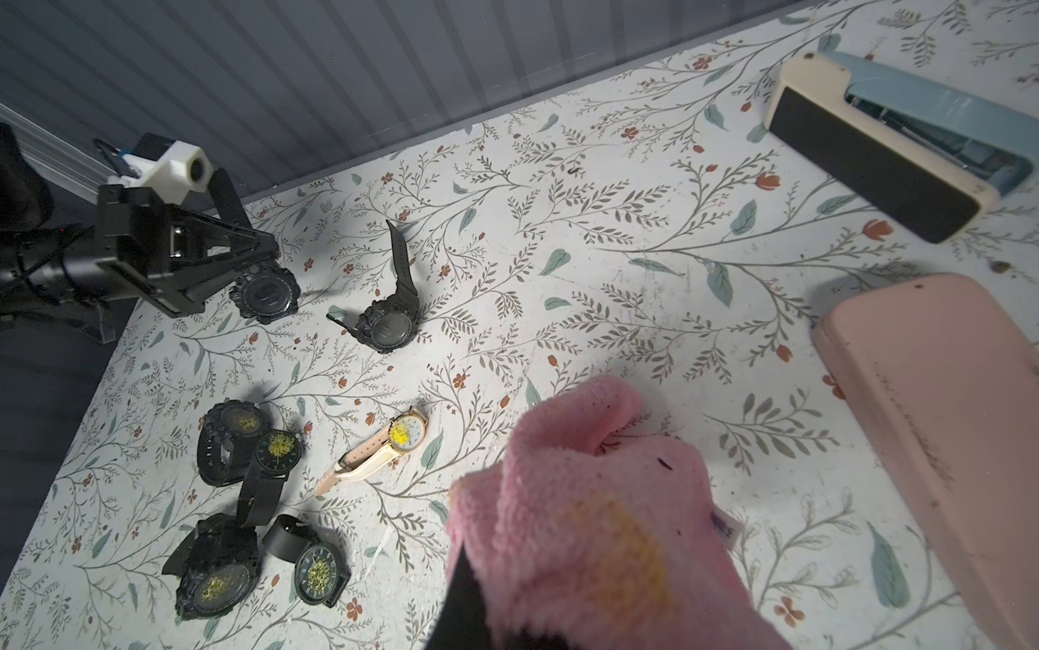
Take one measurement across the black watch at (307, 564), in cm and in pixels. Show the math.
True span ≈ 7.6 cm
Opposite edges: (267, 532), (341, 591)
Apparent span = √((341 − 267)² + (591 − 532)²) = 95 px
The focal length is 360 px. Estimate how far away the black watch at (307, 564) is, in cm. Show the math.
Distance = focal length × true span ÷ apparent span = 360 × 7.6 ÷ 95 = 28.8 cm
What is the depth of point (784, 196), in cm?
27.9
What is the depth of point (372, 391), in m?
0.359
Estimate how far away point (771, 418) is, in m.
0.231
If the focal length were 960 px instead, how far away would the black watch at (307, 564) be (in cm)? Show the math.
Distance = focal length × true span ÷ apparent span = 960 × 7.6 ÷ 95 = 76.8 cm
